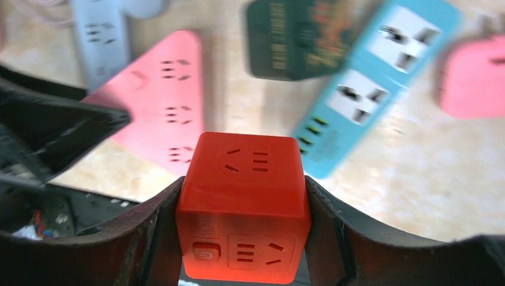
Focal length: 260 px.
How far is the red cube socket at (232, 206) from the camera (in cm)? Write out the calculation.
Actual size ≈ 5.5 cm
Opposite edges: (178, 203), (309, 212)
Size in the image = √((309 - 178)² + (212 - 203)²) = 131 px
Depth = focal length · actual size / size in the image = 260 · 5.5 / 131 = 10.9 cm
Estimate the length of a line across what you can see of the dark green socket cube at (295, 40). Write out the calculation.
Actual size ≈ 7.2 cm
Opposite edges: (248, 40), (349, 40)
Size in the image = 349 - 248 = 101 px
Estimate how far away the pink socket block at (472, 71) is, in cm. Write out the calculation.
Actual size ≈ 5.6 cm
Opposite edges: (472, 42), (472, 117)
Size in the image = 117 - 42 = 75 px
Depth = focal length · actual size / size in the image = 260 · 5.6 / 75 = 19.4 cm
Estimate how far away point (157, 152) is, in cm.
26.0
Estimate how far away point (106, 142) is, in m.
0.330
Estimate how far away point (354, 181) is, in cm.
26.1
